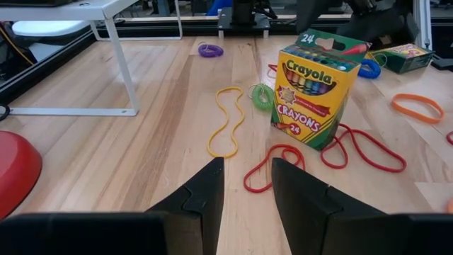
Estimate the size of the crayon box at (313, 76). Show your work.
True size: about 11.5 cm
Opposite edges: (290, 135), (330, 34)
Size in pixels = sqrt((330 - 290)^2 + (135 - 34)^2) = 109 px
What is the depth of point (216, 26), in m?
0.56
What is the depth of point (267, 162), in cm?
24.6
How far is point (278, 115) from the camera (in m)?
0.28
